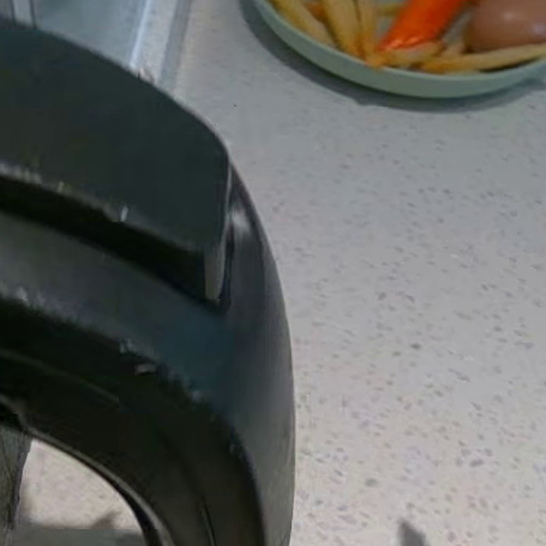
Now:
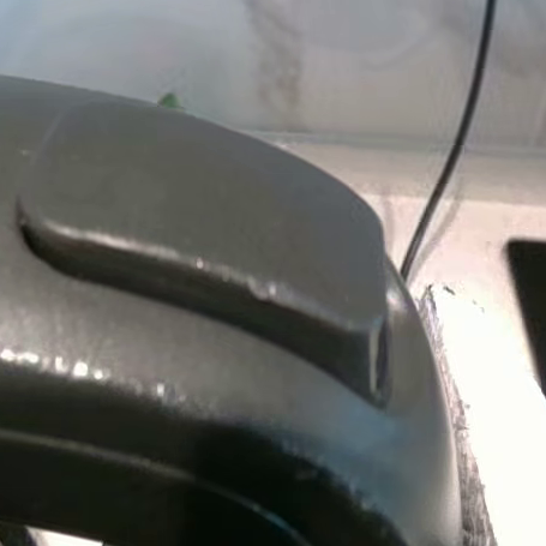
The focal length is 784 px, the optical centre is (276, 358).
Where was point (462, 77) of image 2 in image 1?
out of view
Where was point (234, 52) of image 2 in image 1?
out of view
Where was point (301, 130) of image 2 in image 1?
out of view
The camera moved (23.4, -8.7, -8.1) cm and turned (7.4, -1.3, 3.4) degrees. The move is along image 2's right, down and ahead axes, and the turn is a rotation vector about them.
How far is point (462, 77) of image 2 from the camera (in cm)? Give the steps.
Match in image 1: out of view, so can't triangulate
Estimated depth ≈ 61.6 cm
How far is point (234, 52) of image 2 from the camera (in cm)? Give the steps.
Match in image 1: out of view, so can't triangulate
Estimated depth ≈ 60.6 cm
